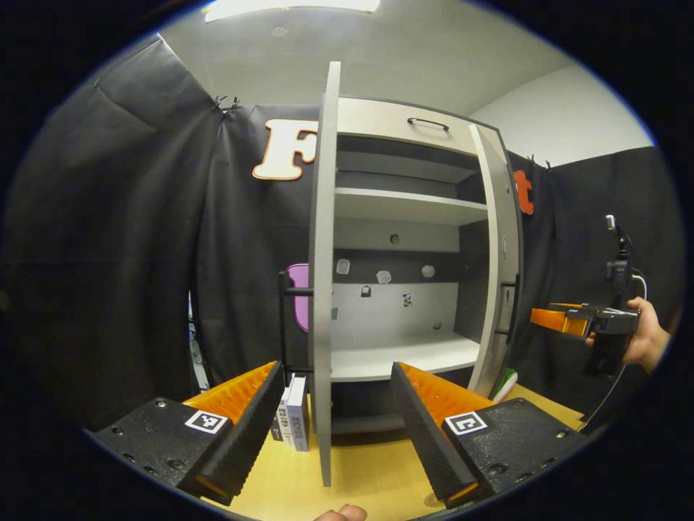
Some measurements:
- What's the distance to pixel column 207, row 341 from the camera position?
- It's roughly 25.4 in from the lens.
- What's the distance to pixel column 165, row 147 from the camera position?
- It's roughly 16.0 in from the lens.
- What's the distance to pixel column 286, row 425 from the camera position?
- It's roughly 17.4 in from the lens.
- What's the distance to pixel column 362, row 215 from the camera position?
- It's roughly 27.2 in from the lens.
- What's the distance to pixel column 403, row 304 from the camera position?
- It's roughly 28.7 in from the lens.
